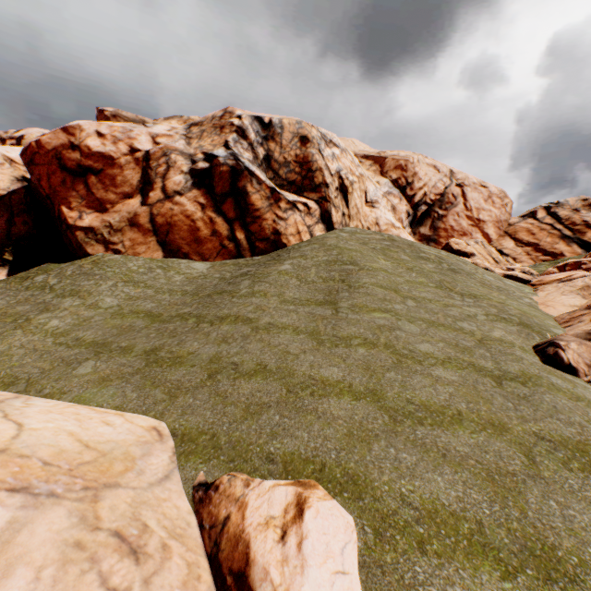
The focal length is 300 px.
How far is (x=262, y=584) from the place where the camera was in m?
4.38

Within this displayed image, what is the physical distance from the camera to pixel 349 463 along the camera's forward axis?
21.7ft

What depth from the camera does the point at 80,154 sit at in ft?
78.0

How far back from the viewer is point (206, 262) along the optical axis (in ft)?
83.4

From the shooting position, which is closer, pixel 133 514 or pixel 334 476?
pixel 133 514

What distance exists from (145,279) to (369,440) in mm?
19261

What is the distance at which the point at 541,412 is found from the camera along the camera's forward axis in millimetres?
8203

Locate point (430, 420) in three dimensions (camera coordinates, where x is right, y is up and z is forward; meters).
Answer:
(3.58, -3.31, 7.82)

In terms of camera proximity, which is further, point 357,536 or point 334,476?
point 334,476

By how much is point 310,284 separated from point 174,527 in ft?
45.3

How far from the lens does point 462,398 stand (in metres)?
8.70

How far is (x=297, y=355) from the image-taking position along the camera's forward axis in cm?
1102

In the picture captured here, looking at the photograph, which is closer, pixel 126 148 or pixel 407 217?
pixel 126 148

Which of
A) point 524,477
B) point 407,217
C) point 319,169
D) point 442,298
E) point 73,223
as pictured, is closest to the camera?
point 524,477

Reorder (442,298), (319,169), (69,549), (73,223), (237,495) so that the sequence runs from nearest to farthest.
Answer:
(69,549), (237,495), (442,298), (73,223), (319,169)

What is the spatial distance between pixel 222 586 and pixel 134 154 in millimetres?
28347

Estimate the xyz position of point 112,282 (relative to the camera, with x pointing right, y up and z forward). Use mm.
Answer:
(-12416, 907, 20016)

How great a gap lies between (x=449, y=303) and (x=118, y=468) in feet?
52.7

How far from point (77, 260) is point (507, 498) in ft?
91.8

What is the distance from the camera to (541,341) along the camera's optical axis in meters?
13.6

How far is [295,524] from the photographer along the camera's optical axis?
5160mm

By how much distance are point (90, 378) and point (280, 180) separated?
23530mm

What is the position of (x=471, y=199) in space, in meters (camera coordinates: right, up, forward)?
(30.17, 16.39, 50.69)
